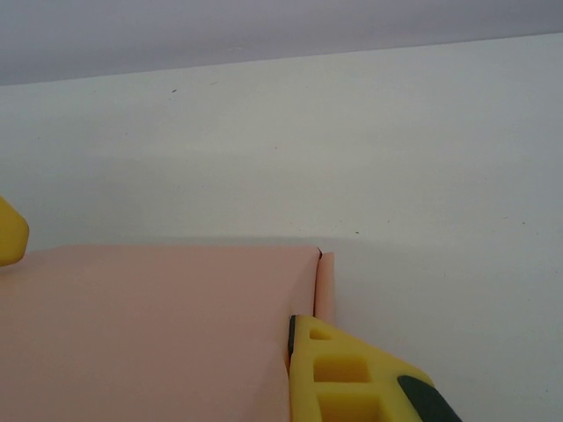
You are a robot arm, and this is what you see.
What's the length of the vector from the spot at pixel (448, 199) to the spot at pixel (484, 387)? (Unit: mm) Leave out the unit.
111
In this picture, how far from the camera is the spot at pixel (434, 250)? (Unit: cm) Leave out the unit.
19.6
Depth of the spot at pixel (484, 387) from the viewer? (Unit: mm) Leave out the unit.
149
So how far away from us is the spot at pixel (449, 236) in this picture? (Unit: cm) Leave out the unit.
20.0
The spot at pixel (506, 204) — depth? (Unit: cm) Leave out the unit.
20.8
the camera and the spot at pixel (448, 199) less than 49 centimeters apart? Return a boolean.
true
